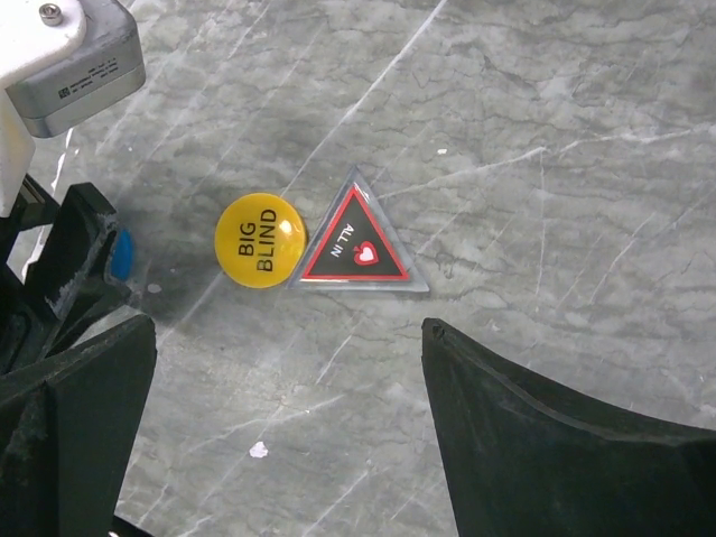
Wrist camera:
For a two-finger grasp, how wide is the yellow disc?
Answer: About 4.9 centimetres
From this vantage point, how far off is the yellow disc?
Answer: About 25.5 centimetres
